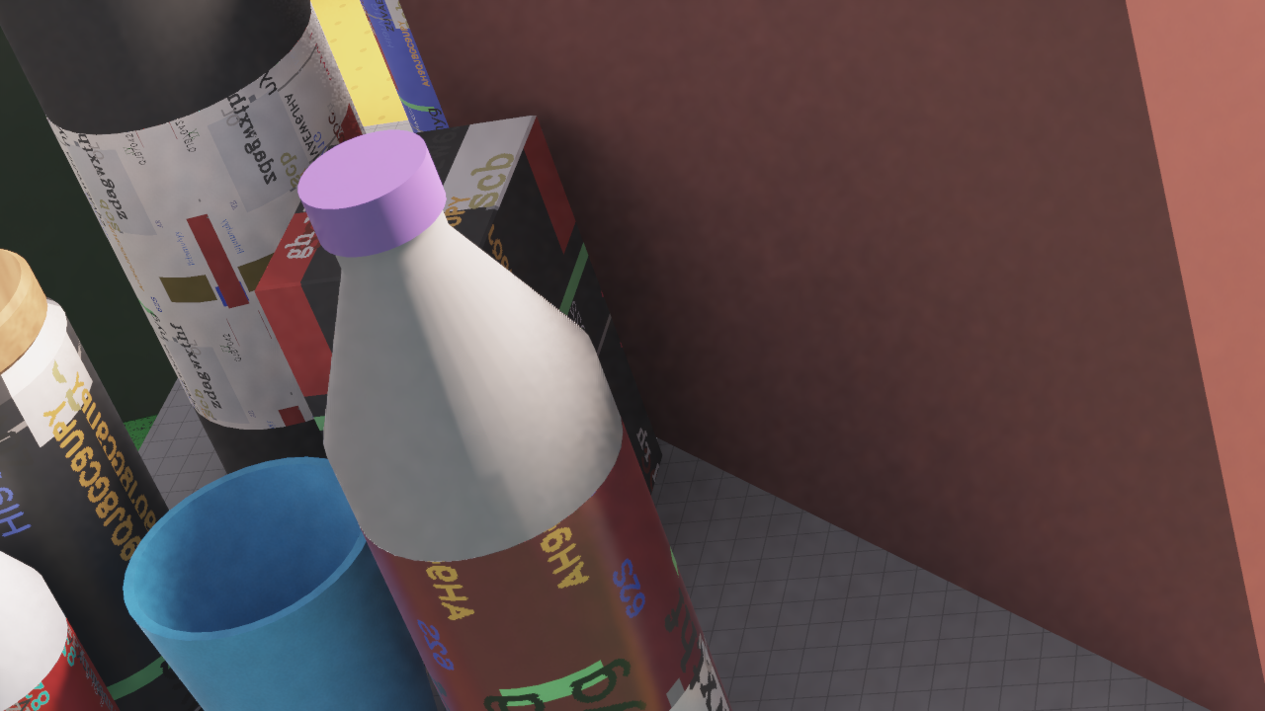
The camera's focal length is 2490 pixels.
In this image, is the spot at x=159, y=513 over 100 cm away from the camera?

No

Give an estimate of the distance between the spot at x=458, y=444 and the bottle located at x=491, y=462.

0.9 cm

If you measured from the camera, would the spot at x=441, y=638 or the spot at x=29, y=154 be closer?

The spot at x=441, y=638

